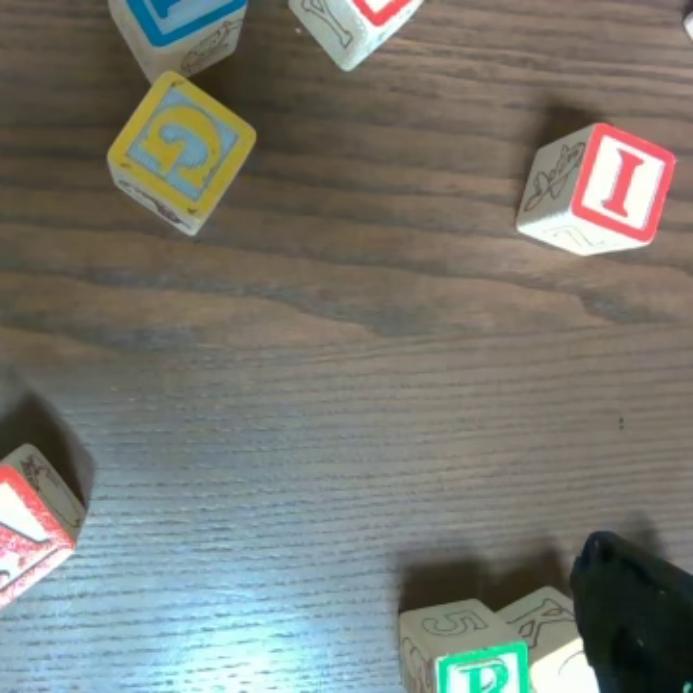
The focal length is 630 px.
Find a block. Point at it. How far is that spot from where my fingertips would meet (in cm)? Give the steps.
Where the fingertips would meet: pixel (261, 568), depth: about 9.5 cm
Block: pixel (601, 172), depth: about 18.8 cm
Ahead = object depth - fingertip depth = 18.8 - 9.5 = 9.3 cm
Right of the fingertips: about 10.2 cm
Down from the fingertips: about -8.7 cm
Distance = sqrt(ahead^2 + right^2 + down^2) = sqrt(9.3^2 + 10.2^2 + (-8.7)^2) = 16.3 cm
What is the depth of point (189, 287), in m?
0.198
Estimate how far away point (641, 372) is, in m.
0.226
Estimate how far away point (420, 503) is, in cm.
21.4
